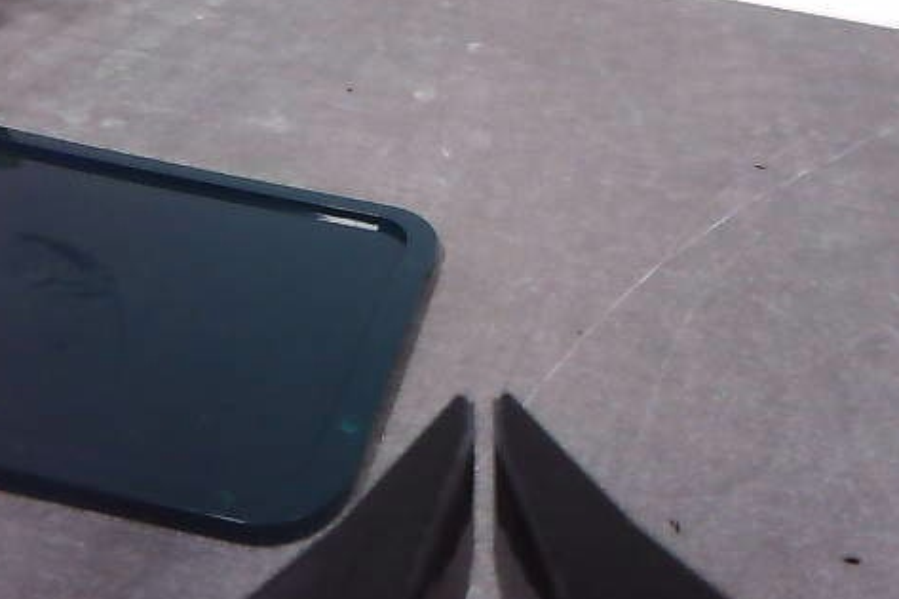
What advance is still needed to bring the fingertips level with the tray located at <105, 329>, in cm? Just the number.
15.0

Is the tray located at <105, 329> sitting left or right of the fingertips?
left

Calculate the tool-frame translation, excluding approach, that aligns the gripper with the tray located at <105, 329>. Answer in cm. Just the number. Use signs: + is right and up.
-12.5, -6.8

